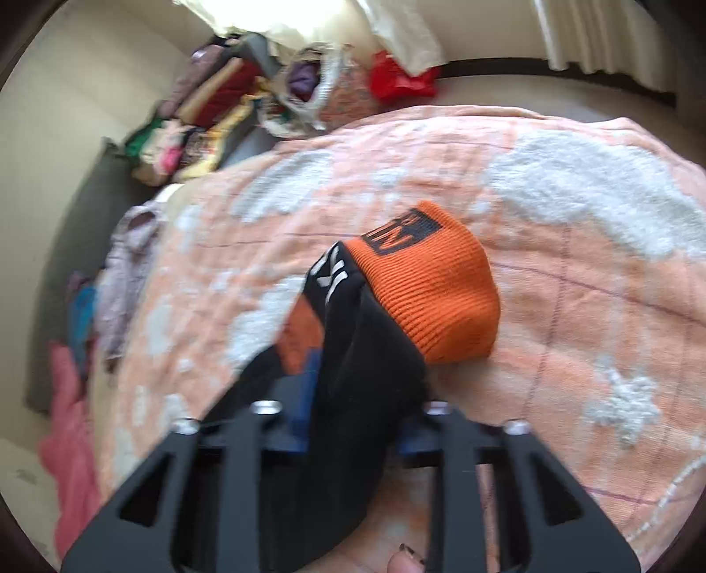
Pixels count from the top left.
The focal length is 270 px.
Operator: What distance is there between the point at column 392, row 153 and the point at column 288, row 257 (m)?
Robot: It comes to 0.110 m.
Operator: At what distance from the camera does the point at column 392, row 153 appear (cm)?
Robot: Its depth is about 18.1 cm.
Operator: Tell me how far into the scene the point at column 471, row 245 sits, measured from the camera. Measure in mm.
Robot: 90 mm.
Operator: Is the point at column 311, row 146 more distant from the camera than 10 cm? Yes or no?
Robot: Yes.
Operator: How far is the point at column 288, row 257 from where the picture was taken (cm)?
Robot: Its depth is about 19.5 cm.
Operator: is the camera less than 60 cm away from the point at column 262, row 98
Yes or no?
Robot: No.
